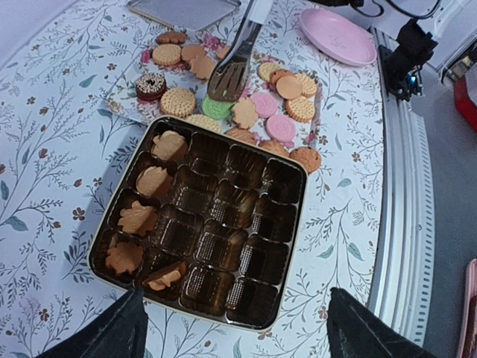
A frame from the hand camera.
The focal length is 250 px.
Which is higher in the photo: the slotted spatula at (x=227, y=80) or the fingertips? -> The slotted spatula at (x=227, y=80)
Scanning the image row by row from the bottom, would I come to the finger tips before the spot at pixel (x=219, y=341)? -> No
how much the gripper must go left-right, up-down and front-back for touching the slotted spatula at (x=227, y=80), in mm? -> Left 11 mm; up 65 mm; forward 239 mm
